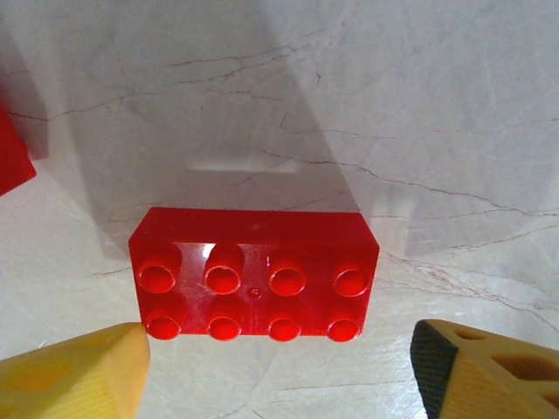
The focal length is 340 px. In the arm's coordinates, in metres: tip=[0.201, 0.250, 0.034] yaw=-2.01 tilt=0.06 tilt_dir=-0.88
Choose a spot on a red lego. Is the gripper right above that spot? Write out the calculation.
Red lego: at (225, 275)
Where the gripper would land: (280, 336)
Offset right in the image ~ -0.013 m
Offset up in the image ~ 0.020 m
Image right, in the arm's axes = (cos(yaw), sin(yaw)) = (cos(-2.01), sin(-2.01)) = (-0.425, -0.905)
Image up, in the arm's axes = (-sin(yaw), cos(yaw)) = (0.905, -0.425)
Move = offset right * image right + offset up * image up = -0.013 * (-0.425, -0.905) + 0.020 * (0.905, -0.425) = (0.024, 0.003) m
Goal = tip + move = (0.201, 0.250) + (0.024, 0.003) = (0.225, 0.253) m
Length of the move = sqrt(0.024**2 + 0.003**2) = 0.024 m
Lined up (within 0.02 m)? 0.024 >= 0.02, so no
